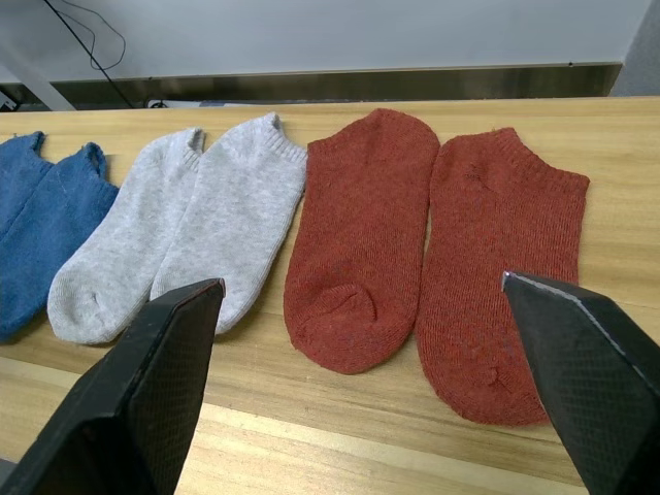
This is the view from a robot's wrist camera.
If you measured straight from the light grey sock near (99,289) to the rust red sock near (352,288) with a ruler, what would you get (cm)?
Close to 16.9 cm.

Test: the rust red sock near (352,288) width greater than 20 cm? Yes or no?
no

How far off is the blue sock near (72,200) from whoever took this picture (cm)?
That's 32.5 cm.

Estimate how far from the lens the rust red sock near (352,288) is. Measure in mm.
Its depth is about 234 mm.

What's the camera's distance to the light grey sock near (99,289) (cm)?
Somewhere near 26.5 cm.

